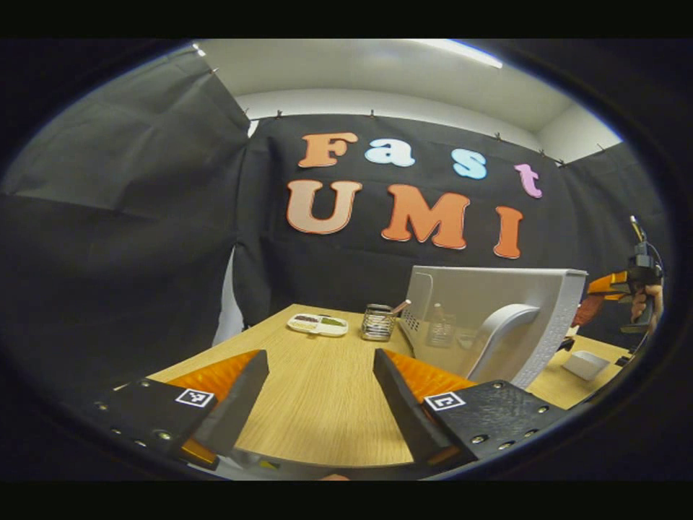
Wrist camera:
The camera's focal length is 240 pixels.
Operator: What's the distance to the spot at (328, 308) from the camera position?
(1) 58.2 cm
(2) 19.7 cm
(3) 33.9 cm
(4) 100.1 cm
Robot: 4
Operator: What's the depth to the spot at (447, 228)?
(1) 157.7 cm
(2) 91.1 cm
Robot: 2
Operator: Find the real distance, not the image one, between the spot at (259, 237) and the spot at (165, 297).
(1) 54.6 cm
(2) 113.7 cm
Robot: 1
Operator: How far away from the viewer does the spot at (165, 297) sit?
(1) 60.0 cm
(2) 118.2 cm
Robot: 1
